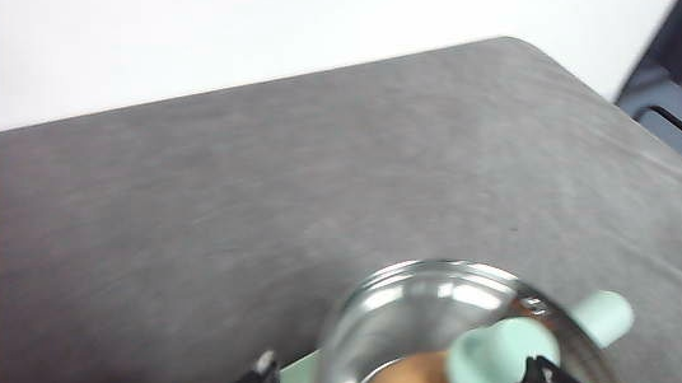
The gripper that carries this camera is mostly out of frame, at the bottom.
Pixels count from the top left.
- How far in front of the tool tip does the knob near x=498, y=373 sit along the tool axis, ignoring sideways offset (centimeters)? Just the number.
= 9.8
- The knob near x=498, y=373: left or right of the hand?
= right
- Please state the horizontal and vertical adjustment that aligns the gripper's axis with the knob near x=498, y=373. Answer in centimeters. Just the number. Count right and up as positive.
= [3.7, -6.4]
